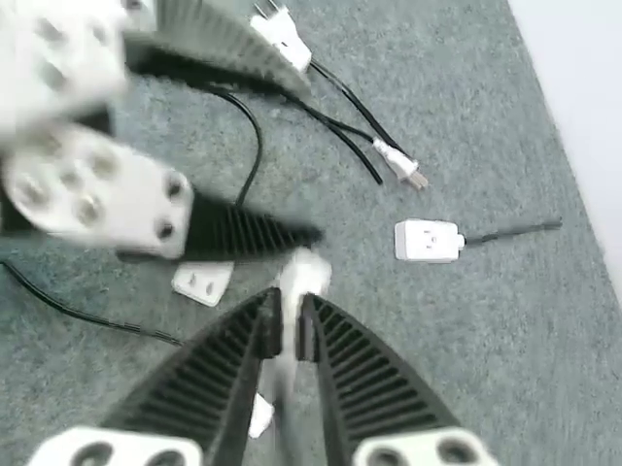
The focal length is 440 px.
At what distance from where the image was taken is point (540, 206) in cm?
41.6

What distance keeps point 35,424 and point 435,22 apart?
42.7 centimetres

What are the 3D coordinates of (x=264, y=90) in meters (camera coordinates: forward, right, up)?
(0.147, -0.019, 0.048)

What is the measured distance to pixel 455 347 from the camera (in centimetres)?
36.1

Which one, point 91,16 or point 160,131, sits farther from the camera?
point 160,131

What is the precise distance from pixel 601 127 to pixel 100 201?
0.441 m

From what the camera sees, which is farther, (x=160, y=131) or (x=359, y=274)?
(x=359, y=274)

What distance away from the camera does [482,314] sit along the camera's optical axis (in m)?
0.376

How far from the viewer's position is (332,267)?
1.083 ft

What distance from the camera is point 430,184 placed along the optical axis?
37.2cm

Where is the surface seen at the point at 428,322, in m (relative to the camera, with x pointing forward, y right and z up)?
(0.355, 0.087, -0.072)

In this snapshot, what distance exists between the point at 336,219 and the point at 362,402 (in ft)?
0.829

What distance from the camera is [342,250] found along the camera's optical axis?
0.335 m

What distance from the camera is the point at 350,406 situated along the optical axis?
8.6cm

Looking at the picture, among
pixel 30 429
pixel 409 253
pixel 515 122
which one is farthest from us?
pixel 515 122

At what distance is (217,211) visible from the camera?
0.126 m

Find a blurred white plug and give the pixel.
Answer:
(302, 269)

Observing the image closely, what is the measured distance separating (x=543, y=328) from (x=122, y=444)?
15.96 inches
